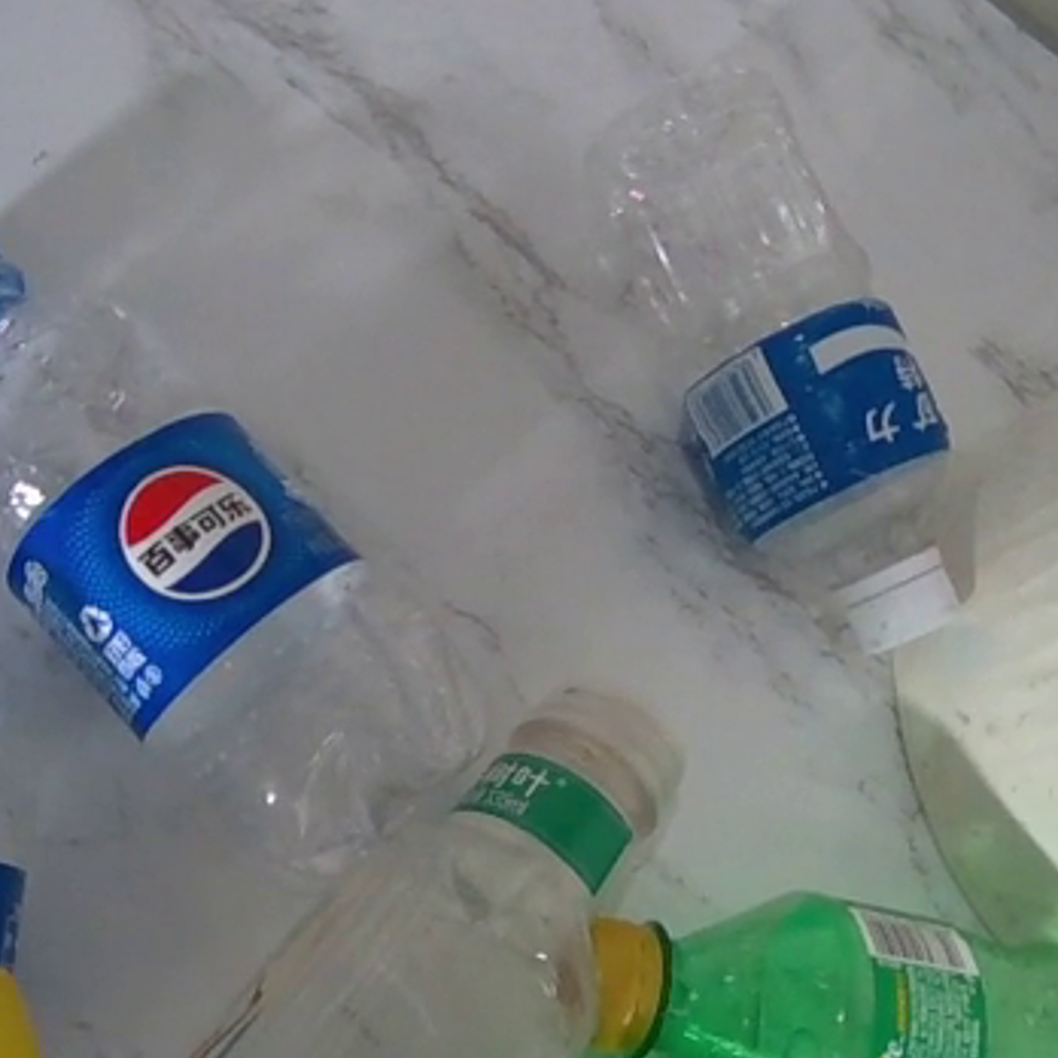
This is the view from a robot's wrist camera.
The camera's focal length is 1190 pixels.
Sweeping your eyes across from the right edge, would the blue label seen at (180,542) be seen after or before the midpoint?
after
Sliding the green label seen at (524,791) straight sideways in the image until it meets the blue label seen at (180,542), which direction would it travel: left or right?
left
